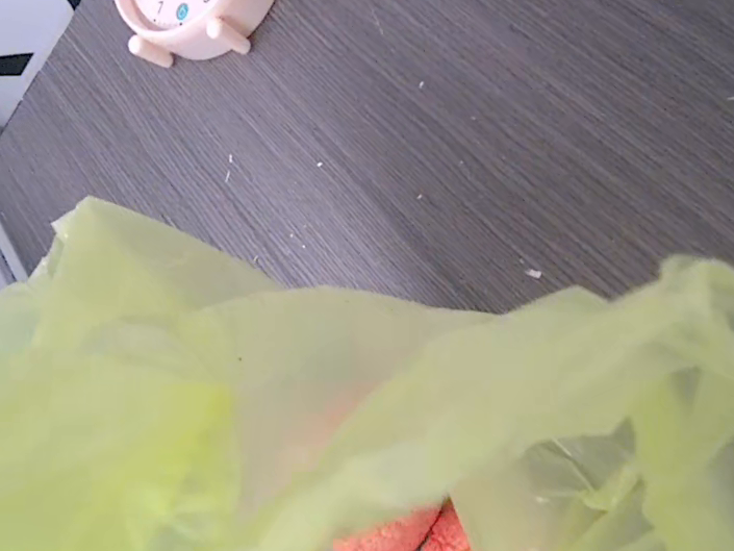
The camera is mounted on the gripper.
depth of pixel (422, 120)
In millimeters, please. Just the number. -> 368
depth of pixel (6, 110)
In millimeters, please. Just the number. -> 626
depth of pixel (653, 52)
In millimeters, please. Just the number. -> 312
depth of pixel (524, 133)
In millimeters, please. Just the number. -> 339
